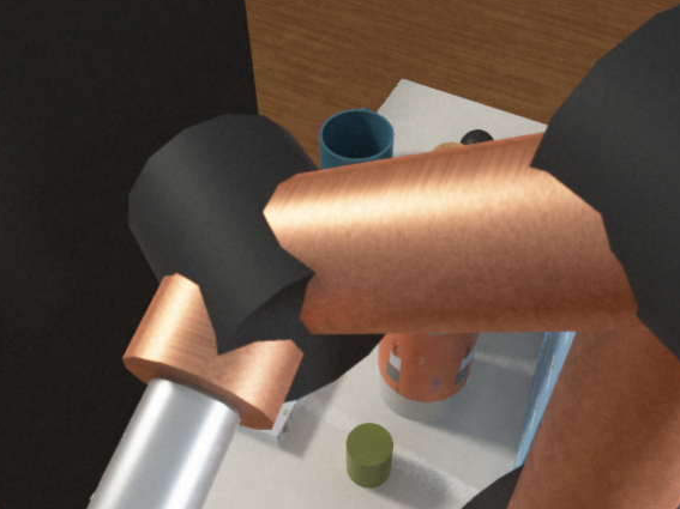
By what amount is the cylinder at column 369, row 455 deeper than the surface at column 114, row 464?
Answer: 37.8 cm
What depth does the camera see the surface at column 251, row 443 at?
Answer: 75.5 cm
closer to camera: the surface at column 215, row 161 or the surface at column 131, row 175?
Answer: The surface at column 215, row 161
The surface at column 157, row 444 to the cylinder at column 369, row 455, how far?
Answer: 40.6 cm
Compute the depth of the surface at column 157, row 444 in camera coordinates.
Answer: 31.4 cm
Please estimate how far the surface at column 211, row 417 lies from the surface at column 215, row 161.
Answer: 11.0 cm
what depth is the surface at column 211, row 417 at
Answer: 32.4 cm
